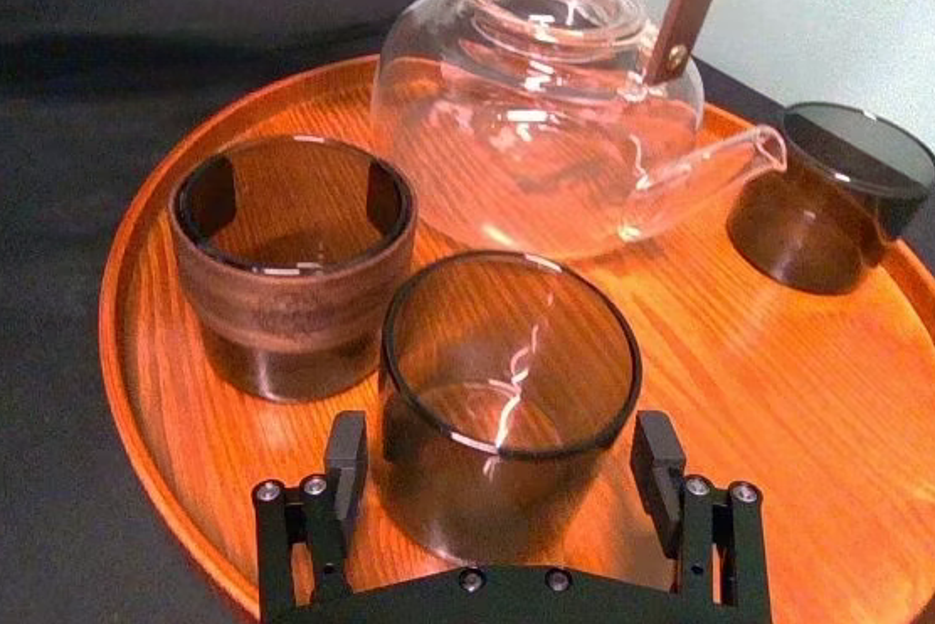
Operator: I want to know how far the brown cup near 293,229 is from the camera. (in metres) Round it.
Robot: Approximately 0.24 metres.
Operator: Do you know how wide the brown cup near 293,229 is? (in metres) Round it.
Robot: Approximately 0.06 metres.
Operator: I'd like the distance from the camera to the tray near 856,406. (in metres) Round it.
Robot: Approximately 0.24 metres.
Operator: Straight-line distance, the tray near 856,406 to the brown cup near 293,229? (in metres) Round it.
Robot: Approximately 0.22 metres.
